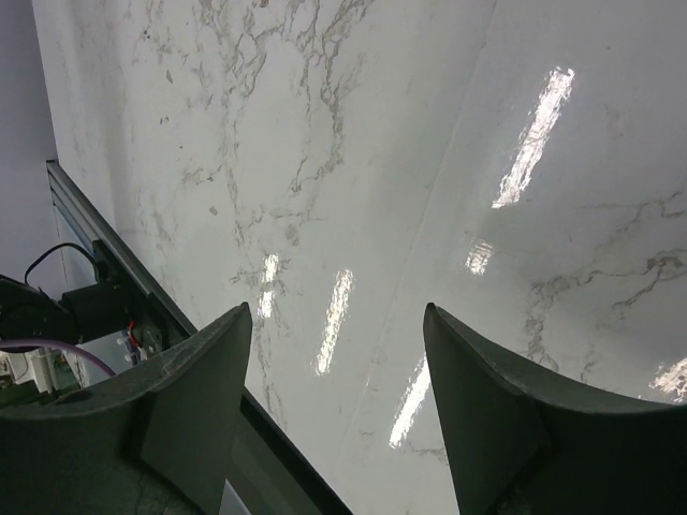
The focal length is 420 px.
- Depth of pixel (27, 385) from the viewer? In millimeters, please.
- Depth: 1315 mm.
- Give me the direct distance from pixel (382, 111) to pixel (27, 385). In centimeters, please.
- Looks like 158.8 cm.
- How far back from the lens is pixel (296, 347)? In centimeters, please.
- It's roughly 28.3 cm from the lens.
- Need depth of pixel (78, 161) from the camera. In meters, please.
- Depth: 0.532 m.
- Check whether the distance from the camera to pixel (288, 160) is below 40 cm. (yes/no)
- yes
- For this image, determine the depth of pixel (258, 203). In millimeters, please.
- Approximately 271 mm.
